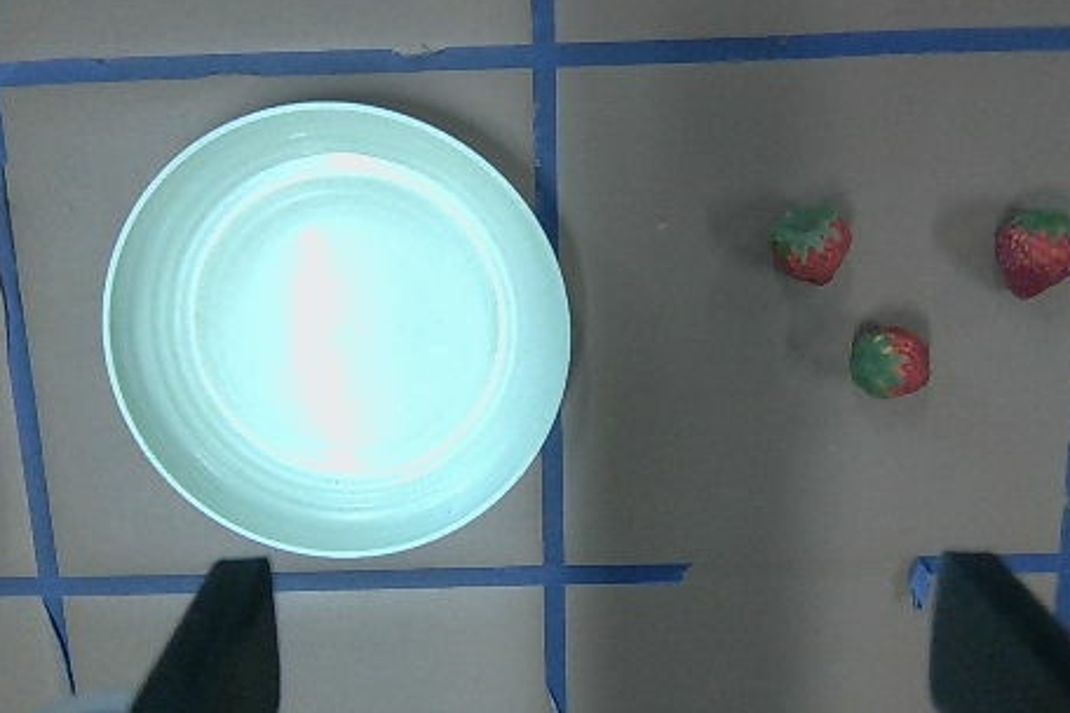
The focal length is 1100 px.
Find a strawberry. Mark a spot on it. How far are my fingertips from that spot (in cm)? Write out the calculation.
Where the fingertips would meet: at (602, 585), depth ≈ 15.9 cm
Strawberry: at (1033, 242), depth ≈ 44.6 cm
Forward = object depth - fingertip depth = 44.6 - 15.9 = 28.7 cm
Right of the fingertips ≈ 19.6 cm
Down from the fingertips ≈ -7.0 cm
Total distance = √(forward² + right² + down²) = √(28.7² + 19.6² + (-7.0)²) = 35.5 cm
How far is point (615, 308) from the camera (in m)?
0.48
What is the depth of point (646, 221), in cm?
47.1
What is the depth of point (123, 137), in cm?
46.5
